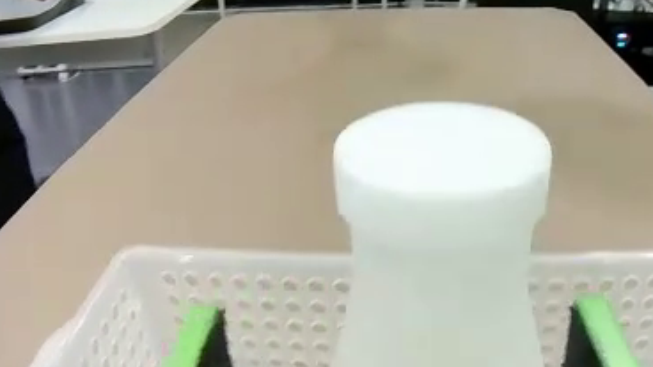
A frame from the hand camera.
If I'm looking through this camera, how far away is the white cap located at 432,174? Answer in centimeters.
13.1 cm.
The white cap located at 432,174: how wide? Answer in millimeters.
45 mm.
